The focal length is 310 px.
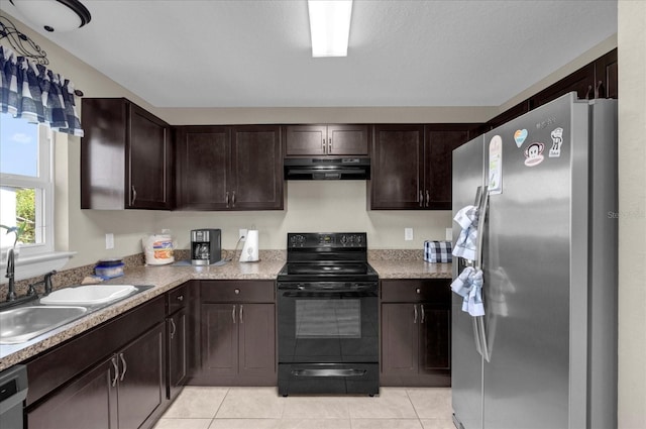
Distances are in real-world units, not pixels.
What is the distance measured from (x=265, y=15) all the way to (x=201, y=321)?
84.5 inches

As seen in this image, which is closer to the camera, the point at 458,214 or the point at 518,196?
the point at 518,196

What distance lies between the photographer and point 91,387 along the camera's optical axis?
4.66ft

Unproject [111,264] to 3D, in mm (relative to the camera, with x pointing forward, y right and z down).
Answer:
(2248, -1536, 367)

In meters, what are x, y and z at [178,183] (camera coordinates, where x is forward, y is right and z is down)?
(2.84, -1.33, -0.29)

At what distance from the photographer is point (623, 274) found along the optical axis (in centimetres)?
97

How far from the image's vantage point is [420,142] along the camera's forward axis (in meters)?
2.80

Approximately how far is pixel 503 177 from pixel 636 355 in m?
0.74

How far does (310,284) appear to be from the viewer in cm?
237

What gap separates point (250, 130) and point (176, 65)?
777mm

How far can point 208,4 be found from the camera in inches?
62.9

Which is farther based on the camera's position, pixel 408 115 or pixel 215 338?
pixel 408 115

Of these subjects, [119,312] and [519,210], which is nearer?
[519,210]

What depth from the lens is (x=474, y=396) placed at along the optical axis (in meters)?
1.65

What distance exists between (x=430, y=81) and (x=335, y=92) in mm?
791

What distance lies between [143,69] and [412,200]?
2.40 m

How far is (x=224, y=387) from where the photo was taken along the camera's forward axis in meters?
2.46

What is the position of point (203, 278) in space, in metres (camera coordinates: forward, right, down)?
(2.40, -0.93, 0.49)

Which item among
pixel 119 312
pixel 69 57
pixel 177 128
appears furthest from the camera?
pixel 177 128

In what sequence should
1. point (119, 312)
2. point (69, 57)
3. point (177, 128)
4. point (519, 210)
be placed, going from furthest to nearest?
point (177, 128) > point (69, 57) > point (119, 312) > point (519, 210)

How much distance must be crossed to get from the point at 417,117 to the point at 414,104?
0.15m

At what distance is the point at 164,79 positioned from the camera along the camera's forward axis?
247cm

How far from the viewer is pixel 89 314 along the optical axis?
1.43m
